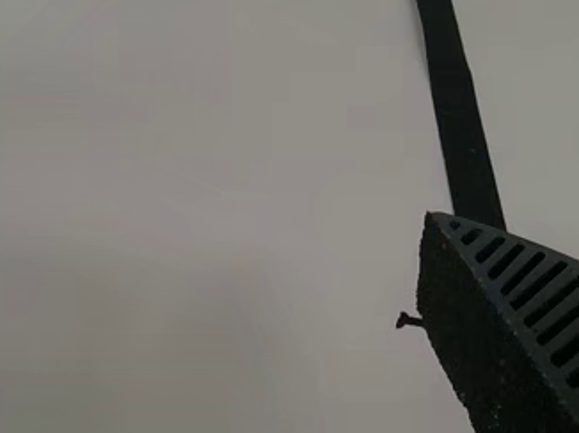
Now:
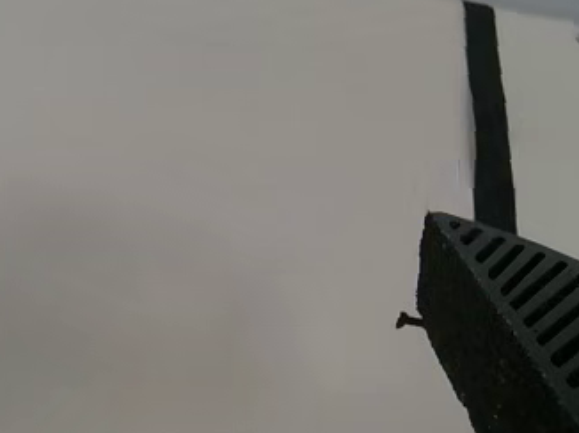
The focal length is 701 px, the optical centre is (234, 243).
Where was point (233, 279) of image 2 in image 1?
[194, 208]
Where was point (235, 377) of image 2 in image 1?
[209, 301]
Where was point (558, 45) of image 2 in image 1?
out of view
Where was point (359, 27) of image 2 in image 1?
out of view
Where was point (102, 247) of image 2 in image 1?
[55, 199]
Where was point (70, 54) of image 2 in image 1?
out of view
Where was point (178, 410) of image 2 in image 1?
[155, 343]
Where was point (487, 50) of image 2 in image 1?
out of view
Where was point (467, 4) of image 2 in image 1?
out of view
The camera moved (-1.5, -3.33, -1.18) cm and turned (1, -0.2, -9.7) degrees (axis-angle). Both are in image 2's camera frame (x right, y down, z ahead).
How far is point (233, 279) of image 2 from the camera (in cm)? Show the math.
Same point in image 1: (194, 208)
Lens distortion: small
Without the rotation = (194, 208) rotated by (-1, 0.2, 9.7) degrees = (202, 214)
Parallax in y = 214 - 279 = -65 px
Pixels from centre = 214 - 243 = -29 px
Depth = (focal length * move down - pixels from centre * move ahead) / parallax = (701 * (-3.33) - (-29) * (-1.18)) / (-65) = (-2334.33 - 34.22) / (-65) = -2368.55 / (-65) = 36.4 cm
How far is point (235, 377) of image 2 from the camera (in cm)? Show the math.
Same point in image 1: (209, 301)
Lens distortion: small
Without the rotation = (209, 301) rotated by (-1, 0.2, 9.7) degrees = (201, 308)
Parallax in y = 308 - 377 = -69 px
Pixels from centre = 308 - 243 = 65 px
Depth = (focal length * move down - pixels from centre * move ahead) / parallax = (701 * (-3.33) - 65 * (-1.18)) / (-69) = (-2334.33 - (-76.7)) / (-69) = -2257.63 / (-69) = 32.7 cm
